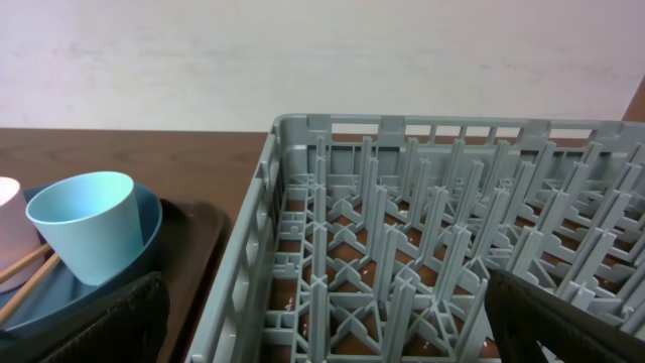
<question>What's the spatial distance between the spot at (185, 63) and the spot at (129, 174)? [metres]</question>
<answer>Best guess: 0.213 metres.</answer>
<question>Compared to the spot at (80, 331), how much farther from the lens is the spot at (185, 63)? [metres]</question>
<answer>The spot at (185, 63) is farther by 0.491 metres.</answer>
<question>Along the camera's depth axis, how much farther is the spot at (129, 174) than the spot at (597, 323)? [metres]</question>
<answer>0.413 metres, approximately.</answer>
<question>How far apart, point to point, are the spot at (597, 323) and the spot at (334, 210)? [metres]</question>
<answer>About 0.326 metres, straight-line.</answer>
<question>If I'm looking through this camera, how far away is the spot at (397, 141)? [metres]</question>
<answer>The spot at (397, 141) sits about 0.424 metres away.</answer>
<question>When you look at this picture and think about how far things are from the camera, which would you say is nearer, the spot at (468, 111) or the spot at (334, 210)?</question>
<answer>The spot at (334, 210) is nearer.</answer>
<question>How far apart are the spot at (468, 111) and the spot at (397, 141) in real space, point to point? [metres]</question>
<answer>They're about 0.245 metres apart.</answer>
